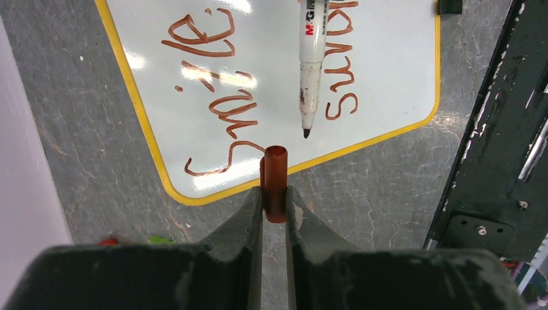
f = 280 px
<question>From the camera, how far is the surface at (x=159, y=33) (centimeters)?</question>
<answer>18.2</answer>
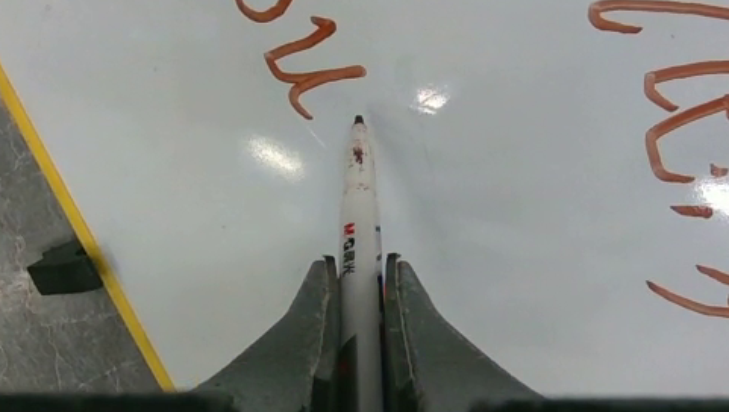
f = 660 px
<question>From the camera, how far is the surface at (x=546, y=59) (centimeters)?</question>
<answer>17.4</answer>
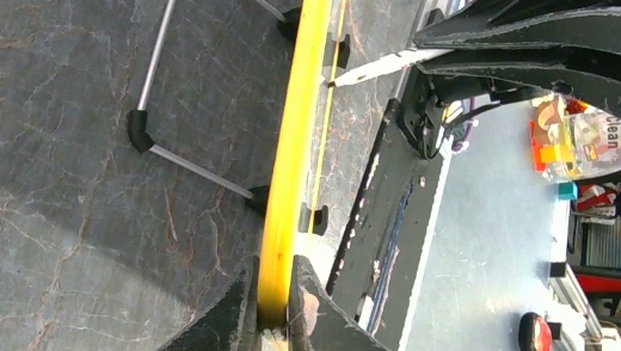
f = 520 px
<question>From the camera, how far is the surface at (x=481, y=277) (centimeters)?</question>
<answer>66.8</answer>
